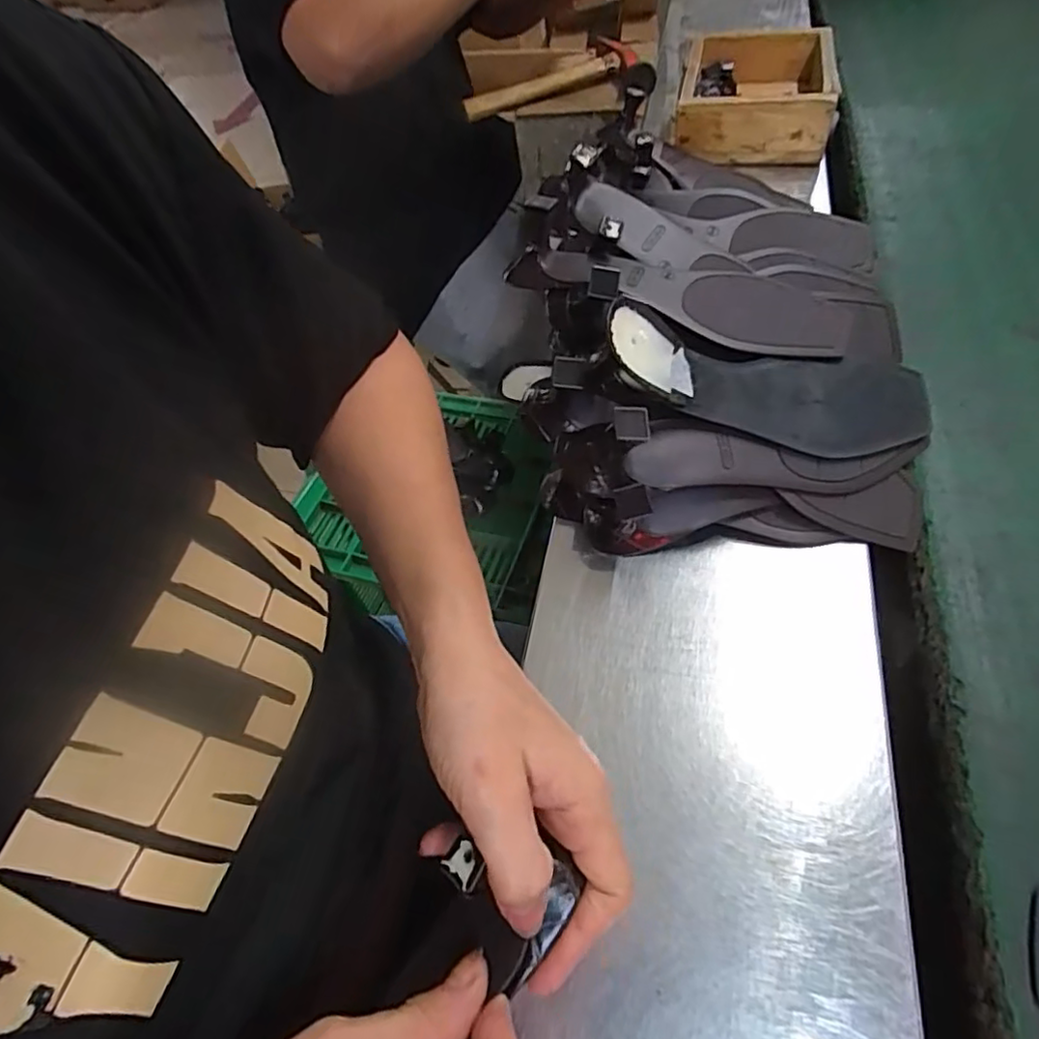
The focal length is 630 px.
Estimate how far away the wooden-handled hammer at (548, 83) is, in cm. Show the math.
Opposite edges: (470, 121), (636, 48)
Real span across the line of sight ≈ 21.1 cm
Apparent span = √((636 - 470)² + (121 - 48)²) = 181 px
Distance from the camera = focal length × real span / apparent span = 630 × 21.1 / 181 = 73.4 cm
